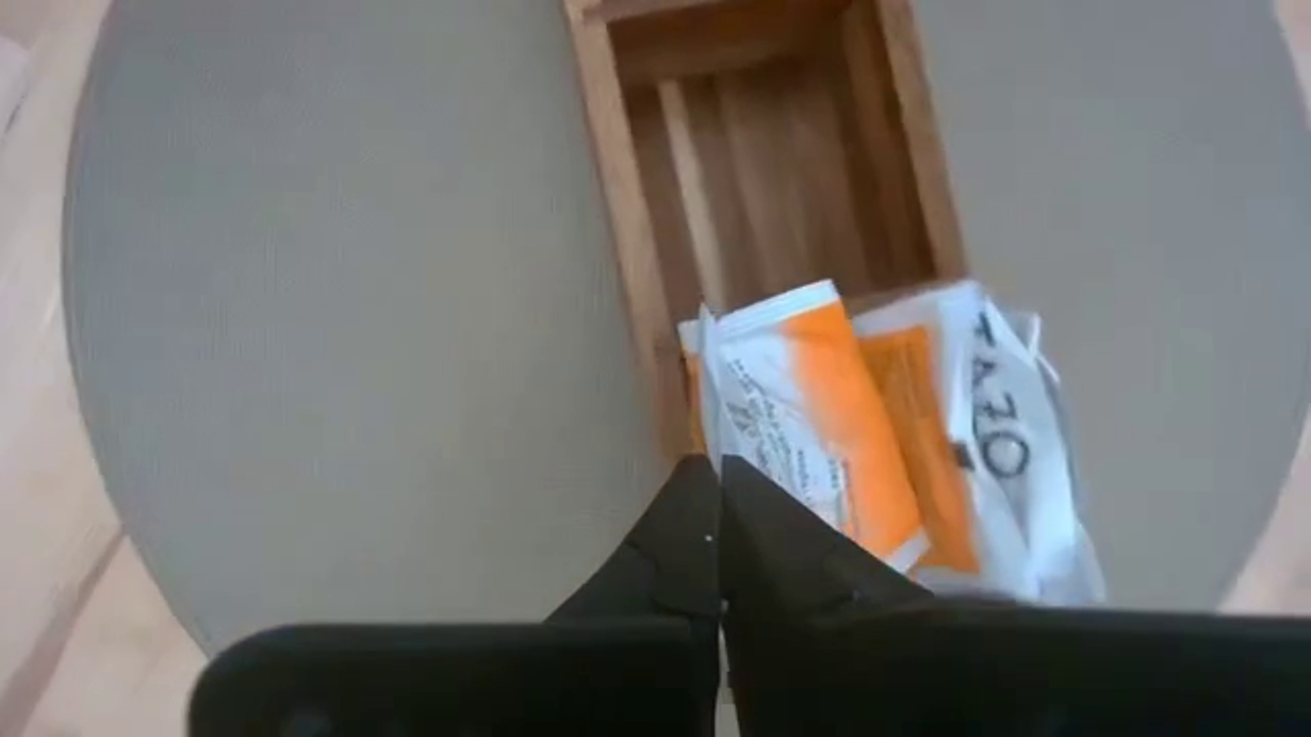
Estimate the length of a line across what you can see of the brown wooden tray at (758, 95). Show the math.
True size ~ 7.7 cm
Opposite edges: (615, 229), (942, 162)
Apparent size = sqrt((942 - 615)**2 + (229 - 162)**2) = 334 px
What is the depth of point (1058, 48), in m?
0.203
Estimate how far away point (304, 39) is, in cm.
19.4
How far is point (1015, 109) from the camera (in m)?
0.202
